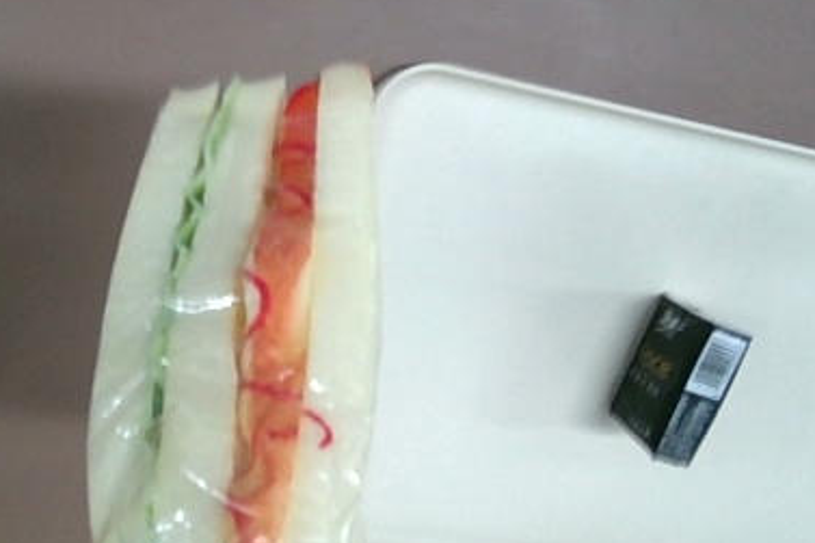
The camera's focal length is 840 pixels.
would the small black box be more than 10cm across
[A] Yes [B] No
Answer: B
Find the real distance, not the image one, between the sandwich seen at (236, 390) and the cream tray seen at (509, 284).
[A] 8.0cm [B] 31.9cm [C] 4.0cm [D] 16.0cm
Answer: B
